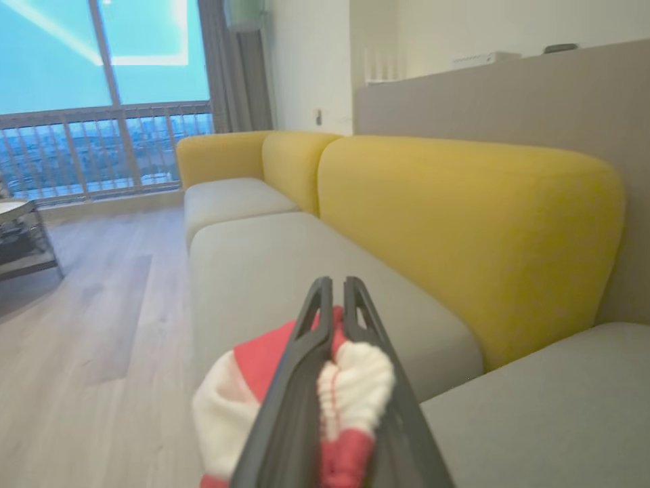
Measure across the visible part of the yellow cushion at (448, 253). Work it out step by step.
Actual size ≈ 71.2 cm
Edges: (360, 246), (611, 266)
Size in the image = sqrt((611 - 360)^2 + (266 - 246)^2) = 252 px
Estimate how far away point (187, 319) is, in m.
1.415
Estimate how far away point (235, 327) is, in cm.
71.9
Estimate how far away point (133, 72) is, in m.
3.078
